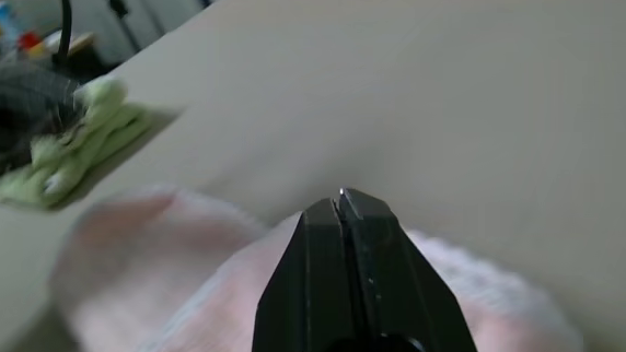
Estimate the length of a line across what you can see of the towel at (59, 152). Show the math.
True size ≈ 14.5 cm
Edge pixels: (4, 198), (122, 101)
Size in the image = √((122 - 4)² + (198 - 101)²) = 153 px
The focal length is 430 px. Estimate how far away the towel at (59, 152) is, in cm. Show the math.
Depth = focal length × true size / size in the image = 430 × 14.5 / 153 = 40.8 cm
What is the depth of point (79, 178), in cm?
42.3
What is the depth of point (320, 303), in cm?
6.2
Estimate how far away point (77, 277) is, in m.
0.292
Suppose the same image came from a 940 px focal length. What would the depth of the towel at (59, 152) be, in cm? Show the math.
Depth = focal length × true size / size in the image = 940 × 14.5 / 153 = 89.1 cm
